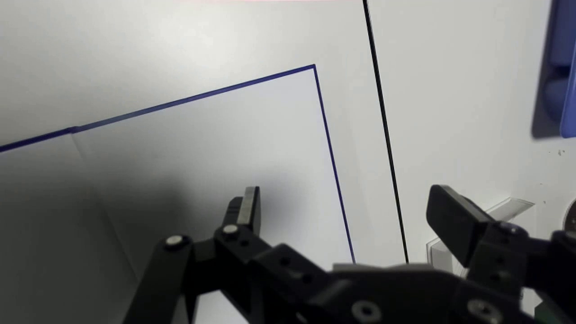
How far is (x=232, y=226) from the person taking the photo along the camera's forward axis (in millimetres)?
116

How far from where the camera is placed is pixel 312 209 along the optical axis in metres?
0.349

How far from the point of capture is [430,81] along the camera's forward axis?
38.3cm

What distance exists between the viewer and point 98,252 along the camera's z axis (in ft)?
0.873

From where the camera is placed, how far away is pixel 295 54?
1.003 ft

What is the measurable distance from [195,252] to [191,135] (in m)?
0.183

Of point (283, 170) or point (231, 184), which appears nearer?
point (231, 184)

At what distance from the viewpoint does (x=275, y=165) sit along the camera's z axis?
320mm

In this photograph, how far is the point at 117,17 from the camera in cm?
24.0

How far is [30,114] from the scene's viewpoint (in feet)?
0.754

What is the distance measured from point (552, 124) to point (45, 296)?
28.09 inches

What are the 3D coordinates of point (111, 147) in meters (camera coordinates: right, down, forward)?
(-0.143, -0.012, 0.256)

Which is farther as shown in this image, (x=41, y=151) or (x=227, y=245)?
(x=41, y=151)

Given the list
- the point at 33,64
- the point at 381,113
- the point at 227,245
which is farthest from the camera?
the point at 381,113

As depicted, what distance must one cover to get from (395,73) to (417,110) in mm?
58

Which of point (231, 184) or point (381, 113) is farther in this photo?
point (381, 113)

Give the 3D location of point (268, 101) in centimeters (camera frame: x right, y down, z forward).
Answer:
(-1.4, -6.0, 30.4)

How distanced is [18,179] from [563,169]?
0.770 m

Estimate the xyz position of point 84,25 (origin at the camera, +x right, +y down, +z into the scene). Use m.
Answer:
(-0.150, -0.103, 0.233)

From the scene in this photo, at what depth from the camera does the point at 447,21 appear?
377mm

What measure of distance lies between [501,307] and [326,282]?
40mm

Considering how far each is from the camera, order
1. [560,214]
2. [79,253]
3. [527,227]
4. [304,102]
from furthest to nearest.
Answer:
[560,214]
[527,227]
[304,102]
[79,253]

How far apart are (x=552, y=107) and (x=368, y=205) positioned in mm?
351
